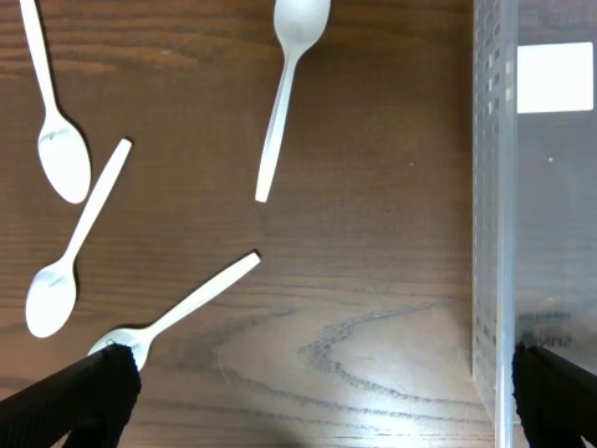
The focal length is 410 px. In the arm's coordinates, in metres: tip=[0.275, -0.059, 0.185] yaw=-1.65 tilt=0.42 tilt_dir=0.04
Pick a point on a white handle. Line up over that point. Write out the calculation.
White handle: pixel (108, 176)
Where the gripper would land: (333, 262)
Gap right in the picture ≈ -0.167 m
Gap up in the picture ≈ 0.062 m
Picture right, in the arm's axes = (cos(yaw), sin(yaw)) = (cos(-1.65), sin(-1.65)) = (-0.079, -0.997)
Picture up, in the arm's axes = (-sin(yaw), cos(yaw)) = (0.997, -0.079)
Move = gap right × picture right + gap up × picture up = -0.167 × (-0.079, -0.997) + 0.062 × (0.997, -0.079) = (0.075, 0.162) m
Goal = tip + move = (0.275, -0.059) + (0.075, 0.162) = (0.350, 0.103) m
Distance to move = √(0.075² + 0.162²) = 0.179 m
Lined up before moving (within 0.02 m)? 0.179 ≥ 0.02, so no
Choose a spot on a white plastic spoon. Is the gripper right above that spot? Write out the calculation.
White plastic spoon: pixel (136, 337)
Where the gripper would land: (333, 262)
Gap right in the picture ≈ -0.148 m
Gap up in the picture ≈ -0.060 m
Picture right, in the arm's axes = (cos(yaw), sin(yaw)) = (cos(-1.65), sin(-1.65)) = (-0.079, -0.997)
Picture up, in the arm's axes = (-sin(yaw), cos(yaw)) = (0.997, -0.079)
Move = gap right × picture right + gap up × picture up = -0.148 × (-0.079, -0.997) + (-0.060) × (0.997, -0.079) = (-0.048, 0.152) m
Goal = tip + move = (0.275, -0.059) + (-0.048, 0.152) = (0.227, 0.093) m
Distance to move = √((-0.048)² + 0.152²) = 0.159 m
Lined up (within 0.02 m)? 0.159 ≥ 0.02, so no
